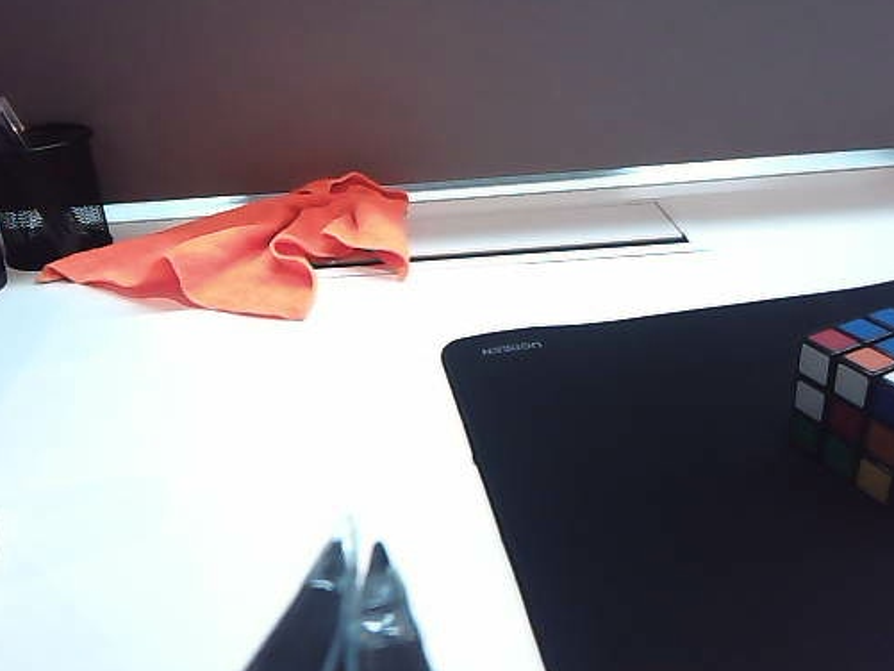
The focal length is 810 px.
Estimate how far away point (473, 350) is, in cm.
48.1
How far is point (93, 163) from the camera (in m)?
0.65
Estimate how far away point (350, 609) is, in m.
0.31
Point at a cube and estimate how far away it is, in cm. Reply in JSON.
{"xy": [891, 389], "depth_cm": 32.8}
